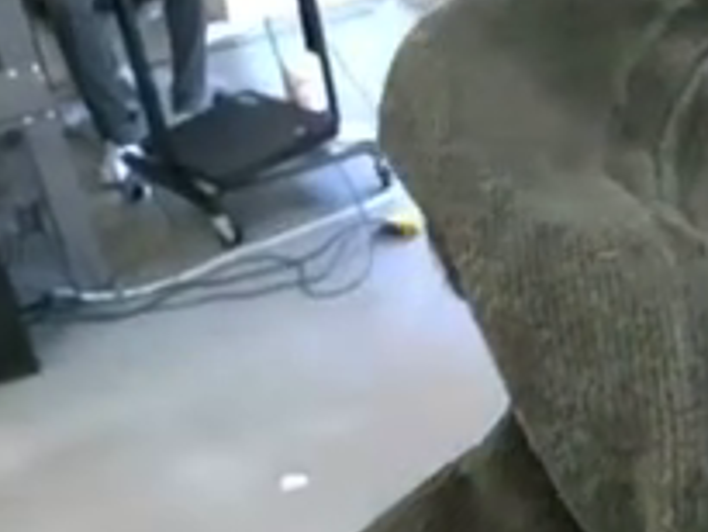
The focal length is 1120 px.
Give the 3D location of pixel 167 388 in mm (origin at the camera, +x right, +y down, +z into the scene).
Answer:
(-383, 265, 2450)

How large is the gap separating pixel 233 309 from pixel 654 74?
2637 mm

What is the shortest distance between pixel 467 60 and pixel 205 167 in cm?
301.9

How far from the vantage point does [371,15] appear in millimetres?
4405

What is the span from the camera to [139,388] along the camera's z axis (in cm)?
247.3

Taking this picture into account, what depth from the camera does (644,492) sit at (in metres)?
0.094

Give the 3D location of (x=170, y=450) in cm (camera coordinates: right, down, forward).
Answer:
(-34.3, 35.9, 221.1)

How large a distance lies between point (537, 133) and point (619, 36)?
0.015 meters

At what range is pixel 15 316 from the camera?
2585 millimetres

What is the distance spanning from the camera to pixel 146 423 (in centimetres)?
232.7

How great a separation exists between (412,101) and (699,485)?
0.052m

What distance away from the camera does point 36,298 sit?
9.318 feet

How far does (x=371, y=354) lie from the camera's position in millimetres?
2417

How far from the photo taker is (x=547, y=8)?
122 mm

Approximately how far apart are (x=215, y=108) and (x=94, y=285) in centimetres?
80.9

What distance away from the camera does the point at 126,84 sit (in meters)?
3.297

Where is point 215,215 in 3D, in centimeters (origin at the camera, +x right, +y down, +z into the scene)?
(-34.3, -12.1, 304.9)
